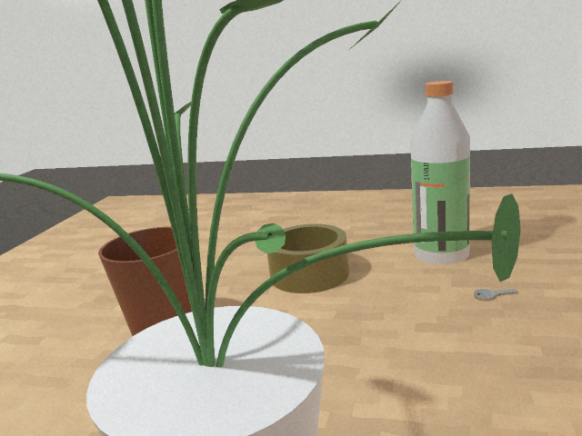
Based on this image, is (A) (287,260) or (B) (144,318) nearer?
(B) (144,318)

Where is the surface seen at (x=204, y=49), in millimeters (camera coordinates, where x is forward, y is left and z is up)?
(224, 36, 71)

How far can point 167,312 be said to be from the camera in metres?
0.514

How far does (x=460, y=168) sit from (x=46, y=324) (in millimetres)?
496

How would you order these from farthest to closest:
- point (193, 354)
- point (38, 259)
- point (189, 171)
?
point (38, 259), point (193, 354), point (189, 171)

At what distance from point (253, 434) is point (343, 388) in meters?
0.215

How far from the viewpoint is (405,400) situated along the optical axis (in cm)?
41.9

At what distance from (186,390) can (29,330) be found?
398 mm

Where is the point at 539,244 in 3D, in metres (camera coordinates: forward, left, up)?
(0.661, -0.307, -0.033)

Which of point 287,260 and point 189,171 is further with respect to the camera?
point 287,260

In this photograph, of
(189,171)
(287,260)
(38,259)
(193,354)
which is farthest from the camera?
(38,259)

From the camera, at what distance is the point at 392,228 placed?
0.764 meters

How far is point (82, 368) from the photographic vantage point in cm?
50.9

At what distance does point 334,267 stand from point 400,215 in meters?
0.244

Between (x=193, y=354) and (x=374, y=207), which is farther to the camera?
(x=374, y=207)

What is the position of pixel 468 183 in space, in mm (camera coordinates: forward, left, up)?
(619, -206, 39)

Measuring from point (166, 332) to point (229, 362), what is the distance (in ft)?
0.188

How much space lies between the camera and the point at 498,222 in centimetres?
21.5

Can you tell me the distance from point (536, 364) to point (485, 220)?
0.342 metres

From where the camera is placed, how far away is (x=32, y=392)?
480mm

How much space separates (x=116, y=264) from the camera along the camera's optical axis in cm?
48.8

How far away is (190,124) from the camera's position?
240 millimetres

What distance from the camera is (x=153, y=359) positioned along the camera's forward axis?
0.302 meters
